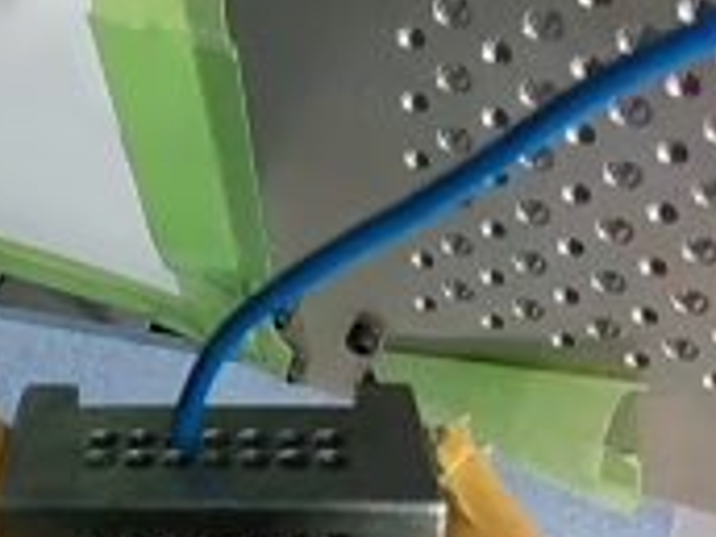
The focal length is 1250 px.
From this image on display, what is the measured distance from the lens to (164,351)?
1.505 feet

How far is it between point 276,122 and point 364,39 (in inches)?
1.81

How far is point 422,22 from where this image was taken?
11.73 inches

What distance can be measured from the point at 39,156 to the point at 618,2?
0.677ft

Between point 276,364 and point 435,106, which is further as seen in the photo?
point 276,364

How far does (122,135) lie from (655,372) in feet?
0.56

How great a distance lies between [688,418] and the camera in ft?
1.24

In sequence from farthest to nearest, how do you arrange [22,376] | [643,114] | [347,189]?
[22,376] > [347,189] > [643,114]

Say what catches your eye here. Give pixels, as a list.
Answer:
- thin blue cable [638, 77]

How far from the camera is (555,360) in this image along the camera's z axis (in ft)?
1.24

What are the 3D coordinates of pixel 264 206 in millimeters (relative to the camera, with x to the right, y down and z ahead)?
(-28, -19, 378)

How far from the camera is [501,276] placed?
14.32 inches

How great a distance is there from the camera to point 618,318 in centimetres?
35.2

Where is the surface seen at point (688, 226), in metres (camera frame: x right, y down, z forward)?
(0.079, -0.010, 0.317)

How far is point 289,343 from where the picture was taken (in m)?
0.43

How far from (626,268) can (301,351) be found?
0.13m

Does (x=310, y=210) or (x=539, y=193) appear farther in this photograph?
(x=310, y=210)

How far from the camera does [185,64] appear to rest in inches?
13.43
